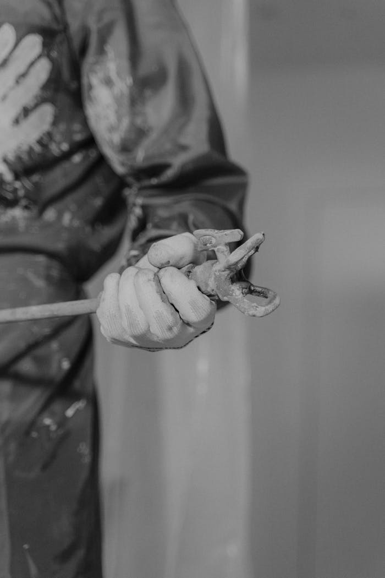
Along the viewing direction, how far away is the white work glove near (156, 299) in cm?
~100 cm
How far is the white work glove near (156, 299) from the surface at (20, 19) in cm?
~39 cm
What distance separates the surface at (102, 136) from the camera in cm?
~125 cm
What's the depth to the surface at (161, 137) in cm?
~123 cm
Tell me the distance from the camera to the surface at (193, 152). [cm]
~122 cm
